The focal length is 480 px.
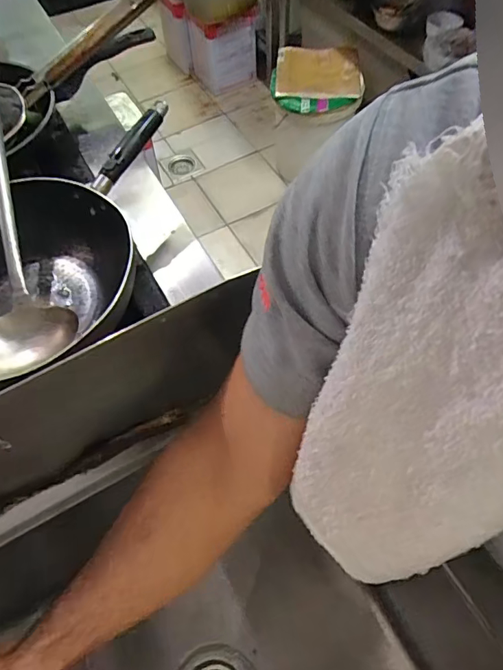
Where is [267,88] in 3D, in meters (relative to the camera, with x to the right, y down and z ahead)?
(0.074, -1.154, 2.184)

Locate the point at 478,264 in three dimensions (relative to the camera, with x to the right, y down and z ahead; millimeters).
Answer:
(76, -24, 163)

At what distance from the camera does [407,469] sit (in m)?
0.21

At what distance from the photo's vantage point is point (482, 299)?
161 mm

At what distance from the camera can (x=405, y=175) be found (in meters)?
0.17

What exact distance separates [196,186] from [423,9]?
951 mm

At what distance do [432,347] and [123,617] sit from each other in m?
0.32

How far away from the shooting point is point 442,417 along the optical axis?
0.19 metres

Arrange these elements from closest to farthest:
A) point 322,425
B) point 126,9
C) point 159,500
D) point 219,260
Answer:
point 322,425 < point 159,500 < point 126,9 < point 219,260

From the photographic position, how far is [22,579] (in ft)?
1.98

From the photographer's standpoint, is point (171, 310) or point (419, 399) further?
point (171, 310)

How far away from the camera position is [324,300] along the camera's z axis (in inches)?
9.27

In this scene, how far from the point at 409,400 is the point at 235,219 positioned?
1673 millimetres

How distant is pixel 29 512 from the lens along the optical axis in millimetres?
448

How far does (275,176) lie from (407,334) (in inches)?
71.84

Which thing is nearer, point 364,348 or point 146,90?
point 364,348

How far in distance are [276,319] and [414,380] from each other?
3.65 inches

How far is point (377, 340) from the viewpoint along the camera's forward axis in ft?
0.65

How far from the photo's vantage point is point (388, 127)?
0.687 ft

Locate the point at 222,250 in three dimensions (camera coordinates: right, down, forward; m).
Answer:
(-0.104, -0.305, 1.708)

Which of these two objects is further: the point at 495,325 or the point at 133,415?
the point at 133,415

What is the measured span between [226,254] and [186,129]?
0.69 meters

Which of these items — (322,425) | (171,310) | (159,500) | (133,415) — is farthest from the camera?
(133,415)
